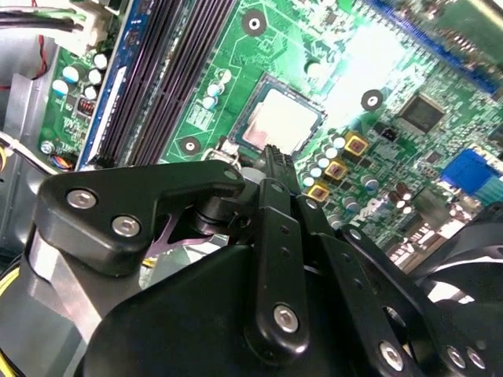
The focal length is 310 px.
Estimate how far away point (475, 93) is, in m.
0.168
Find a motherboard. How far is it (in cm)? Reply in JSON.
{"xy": [378, 92], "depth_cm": 16.8}
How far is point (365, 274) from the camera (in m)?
0.091
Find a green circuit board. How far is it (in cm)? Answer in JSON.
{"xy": [364, 54], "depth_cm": 15.9}
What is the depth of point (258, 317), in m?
0.061
